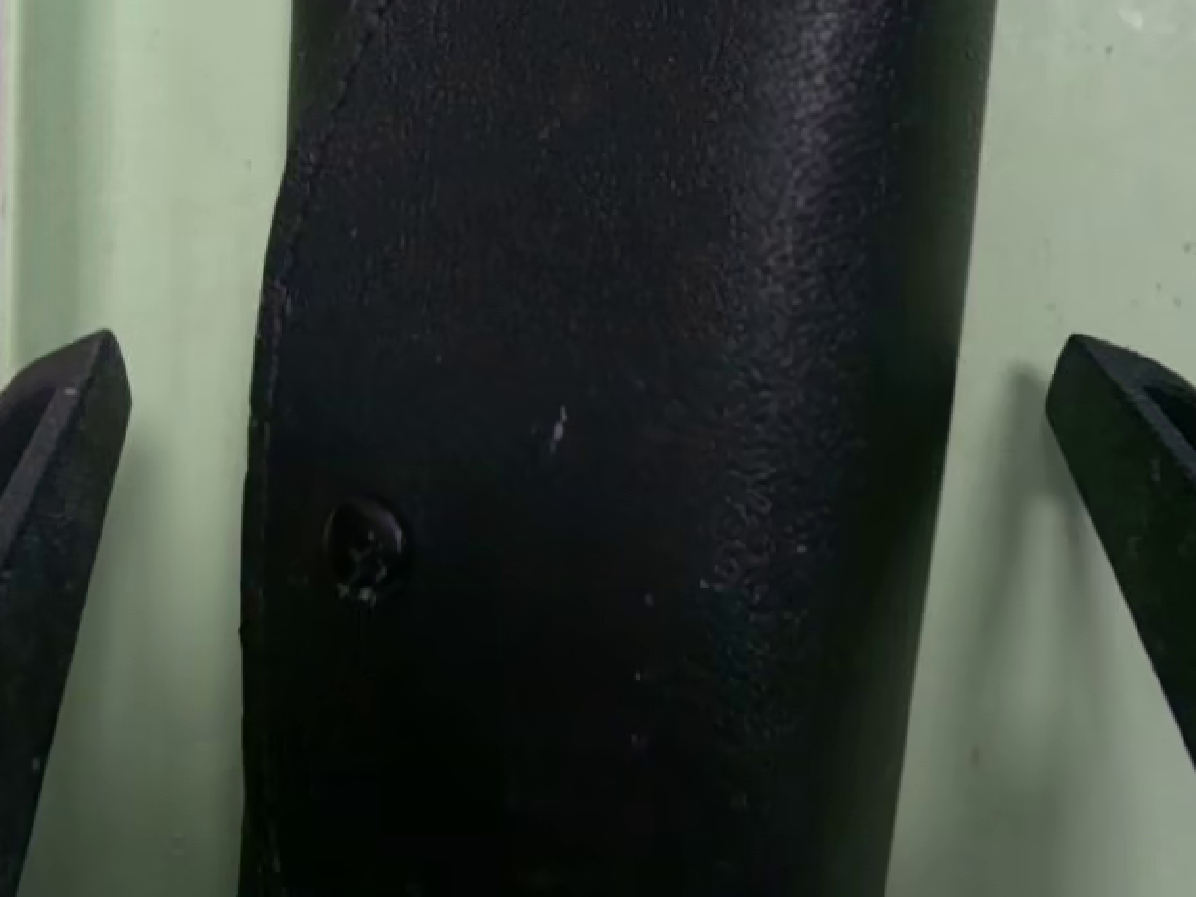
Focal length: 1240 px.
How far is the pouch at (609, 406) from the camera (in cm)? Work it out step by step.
True size ~ 6.8 cm
Endpoints: (254, 373), (946, 438)
Size in pixels = sqrt((946 - 254)**2 + (438 - 373)**2) = 695 px
Distance = focal length * true size / size in pixels = 1240 * 6.8 / 695 = 12.1 cm
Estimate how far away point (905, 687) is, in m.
0.124
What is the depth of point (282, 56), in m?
0.149
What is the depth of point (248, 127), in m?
0.151
